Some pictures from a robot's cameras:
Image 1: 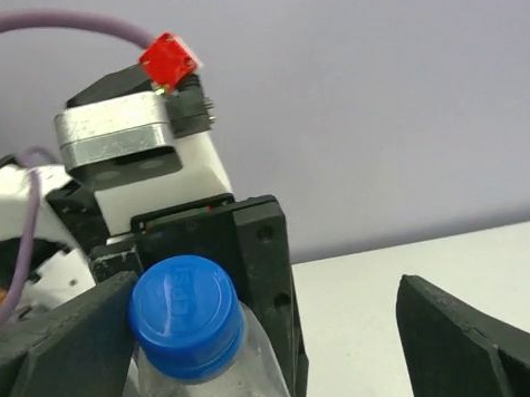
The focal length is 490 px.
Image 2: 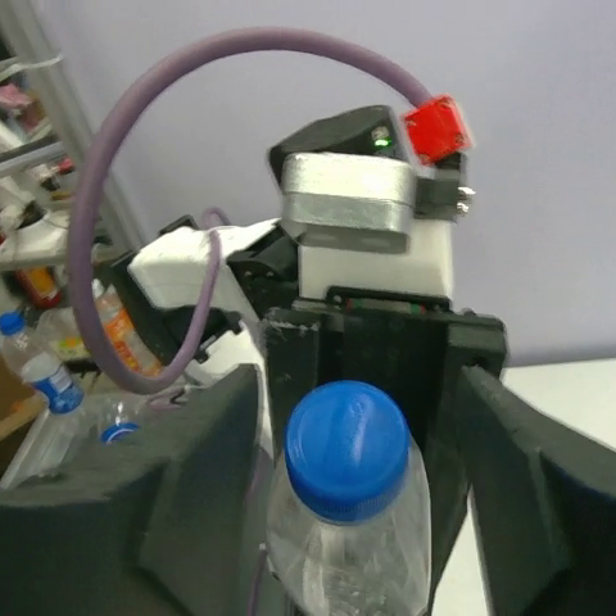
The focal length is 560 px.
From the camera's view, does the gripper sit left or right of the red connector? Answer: left
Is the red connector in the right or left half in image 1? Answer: left
